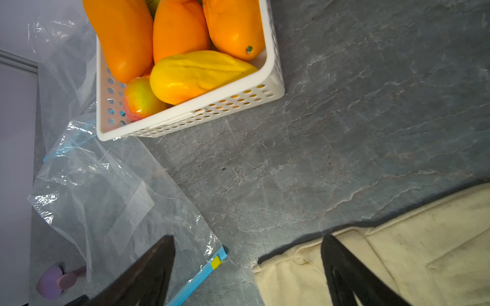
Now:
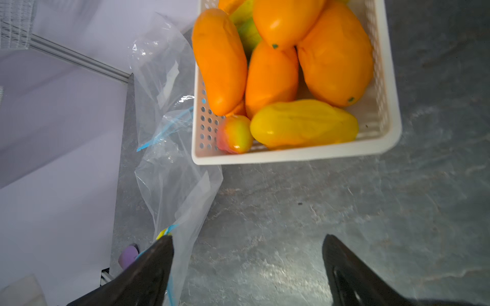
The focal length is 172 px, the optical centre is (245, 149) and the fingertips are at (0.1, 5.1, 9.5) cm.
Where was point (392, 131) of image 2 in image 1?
[268, 59]
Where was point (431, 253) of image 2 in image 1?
[328, 186]
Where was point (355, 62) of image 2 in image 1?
[244, 8]
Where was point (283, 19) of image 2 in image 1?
out of view
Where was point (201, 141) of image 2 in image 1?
[109, 116]
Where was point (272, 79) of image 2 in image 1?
[176, 36]
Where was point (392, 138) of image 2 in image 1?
[269, 64]
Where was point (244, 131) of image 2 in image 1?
[147, 92]
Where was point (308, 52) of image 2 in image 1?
[207, 3]
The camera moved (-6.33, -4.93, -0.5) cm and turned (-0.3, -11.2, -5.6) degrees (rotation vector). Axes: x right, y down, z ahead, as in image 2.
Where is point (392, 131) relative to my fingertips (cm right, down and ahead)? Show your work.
In image 1: (268, 59)
Lens distortion: small
Without the rotation = (268, 59) rotated by (0.3, 11.2, 5.6) degrees = (313, 58)
Shift in x = 313 - 392 = -79 px
Pixels from centre = 313 - 245 = 68 px
Depth = (focal length * move right - pixels from centre * move ahead) / shift = (172 * (-6.33) - 68 * (-0.5)) / (-79) = (-1088.76 - (-34)) / (-79) = -1054.76 / (-79) = 13.4 cm
Right of the camera = (x - centre x) * depth / focal length = (392 - 245) * 13.4 / 172 = 11.5 cm
Down from the camera = (y - centre y) * depth / focal length = (131 - 149) * 13.4 / 172 = -1.4 cm
Offset = (right, down, depth) - fingertips = (11.5, -1.4, 13.4) - (0.1, 5.1, 9.5) = (11.4, -6.5, 3.9) cm
Would closing now pinch that exact spot? no
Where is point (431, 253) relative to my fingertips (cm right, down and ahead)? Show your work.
In image 1: (328, 186)
Lens distortion: small
Without the rotation = (328, 186) rotated by (0.3, 11.2, 5.6) degrees = (369, 200)
Shift in x = 369 - 431 = -62 px
Pixels from centre = 369 - 245 = 124 px
Depth = (focal length * move right - pixels from centre * move ahead) / shift = (172 * (-6.33) - 124 * (-0.5)) / (-62) = (-1088.76 - (-62)) / (-62) = -1026.76 / (-62) = 16.6 cm
Right of the camera: about 18.0 cm
Down from the camera: about 9.5 cm
Offset = (right, down, depth) - fingertips = (18.0, 9.5, 16.6) - (0.1, 5.1, 9.5) = (17.9, 4.4, 7.1) cm
Would closing now pinch that exact spot? no
